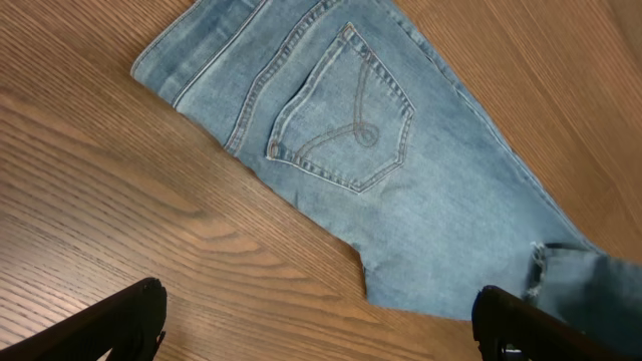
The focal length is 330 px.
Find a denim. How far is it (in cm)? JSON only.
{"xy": [313, 80], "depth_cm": 31.6}
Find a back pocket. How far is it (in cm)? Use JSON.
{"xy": [342, 124], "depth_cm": 33.5}
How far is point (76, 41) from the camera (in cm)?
24.5
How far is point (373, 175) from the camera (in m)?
0.358
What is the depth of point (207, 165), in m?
0.294
